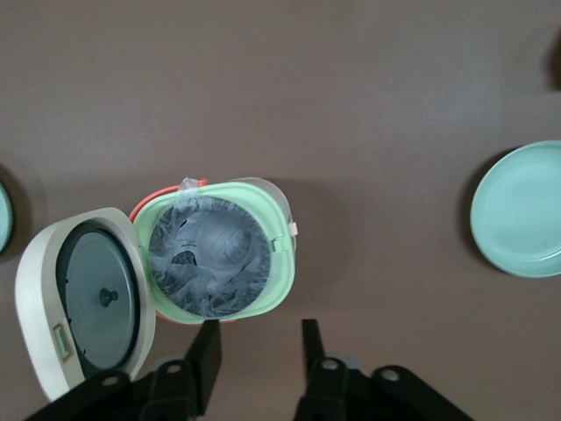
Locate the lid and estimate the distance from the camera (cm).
(83,298), 29.9 cm
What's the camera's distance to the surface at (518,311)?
54.0 cm
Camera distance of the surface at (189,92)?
53.4 cm
